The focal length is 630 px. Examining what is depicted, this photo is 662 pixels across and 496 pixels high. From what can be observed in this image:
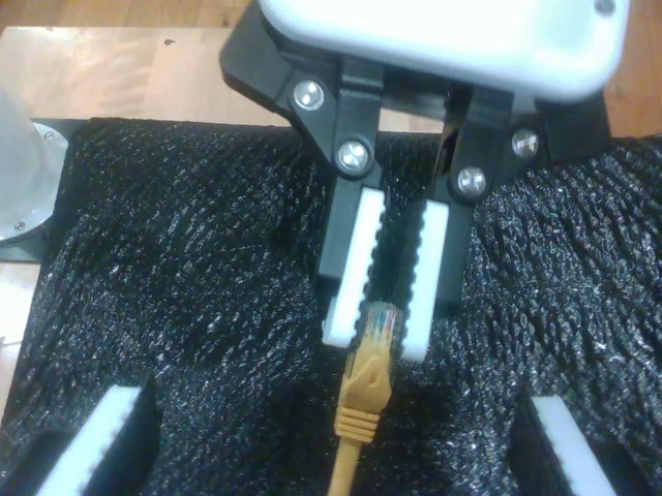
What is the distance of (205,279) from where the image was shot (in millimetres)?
450

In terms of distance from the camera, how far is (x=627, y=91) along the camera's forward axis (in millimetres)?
626

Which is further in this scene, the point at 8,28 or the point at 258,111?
the point at 8,28

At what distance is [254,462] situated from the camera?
403mm

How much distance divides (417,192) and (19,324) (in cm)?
34.9

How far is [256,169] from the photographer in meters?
0.482

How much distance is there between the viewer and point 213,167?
0.483 metres

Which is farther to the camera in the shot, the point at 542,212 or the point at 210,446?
the point at 542,212

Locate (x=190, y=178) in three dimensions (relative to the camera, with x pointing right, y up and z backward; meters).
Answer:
(-0.112, 0.051, -0.480)

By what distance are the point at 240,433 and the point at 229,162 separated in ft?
0.661

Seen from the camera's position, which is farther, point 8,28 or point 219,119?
point 8,28

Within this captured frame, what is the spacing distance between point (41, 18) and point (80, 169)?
0.321 meters

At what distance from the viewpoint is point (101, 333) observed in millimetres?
440

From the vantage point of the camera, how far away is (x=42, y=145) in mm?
587

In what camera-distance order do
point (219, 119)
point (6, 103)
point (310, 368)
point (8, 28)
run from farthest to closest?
point (8, 28) → point (219, 119) → point (6, 103) → point (310, 368)

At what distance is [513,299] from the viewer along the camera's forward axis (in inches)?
17.27

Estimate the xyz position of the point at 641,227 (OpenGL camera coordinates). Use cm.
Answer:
(21.7, 1.3, -45.4)

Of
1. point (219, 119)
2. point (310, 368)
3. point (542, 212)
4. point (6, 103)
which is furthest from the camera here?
point (219, 119)

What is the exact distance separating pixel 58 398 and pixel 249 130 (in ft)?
0.784

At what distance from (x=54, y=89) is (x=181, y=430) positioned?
1.389 ft

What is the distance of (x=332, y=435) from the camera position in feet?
1.339

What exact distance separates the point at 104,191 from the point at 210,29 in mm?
289

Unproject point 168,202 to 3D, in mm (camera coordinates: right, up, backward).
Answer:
(-127, 33, -472)
